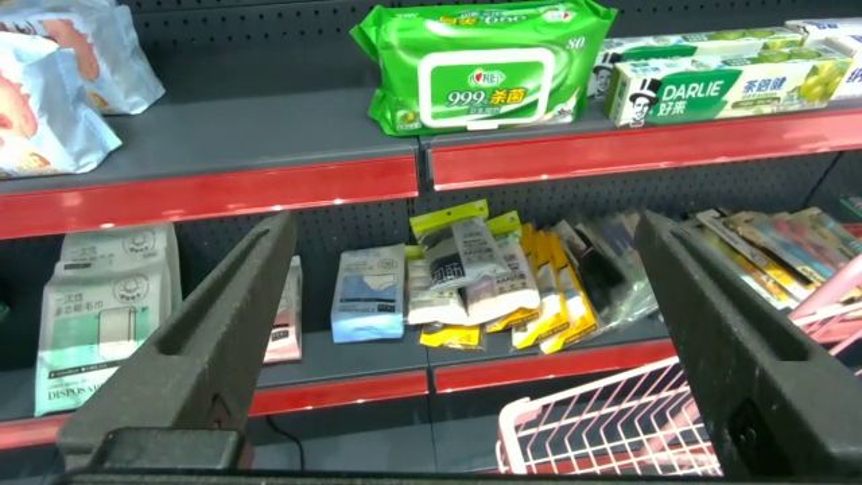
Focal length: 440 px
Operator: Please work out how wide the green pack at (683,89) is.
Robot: Approx. 5.5 cm.
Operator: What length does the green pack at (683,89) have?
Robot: Approx. 23.1 cm.
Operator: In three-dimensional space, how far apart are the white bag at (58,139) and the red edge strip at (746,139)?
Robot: Approx. 63.6 cm.
